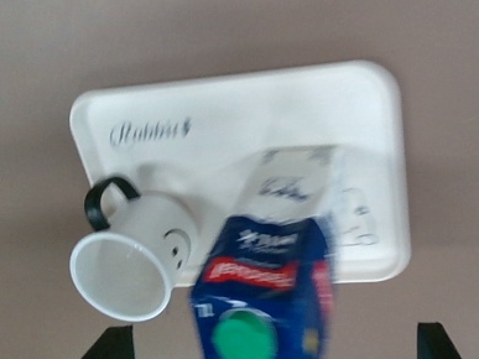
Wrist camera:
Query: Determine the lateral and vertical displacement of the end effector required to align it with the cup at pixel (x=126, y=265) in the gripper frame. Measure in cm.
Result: The gripper should go 16.8 cm to the left and 8.6 cm down.
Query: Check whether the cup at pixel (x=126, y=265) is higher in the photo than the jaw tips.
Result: Yes.
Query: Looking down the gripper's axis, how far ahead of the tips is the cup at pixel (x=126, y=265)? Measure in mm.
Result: About 309 mm along the axis.
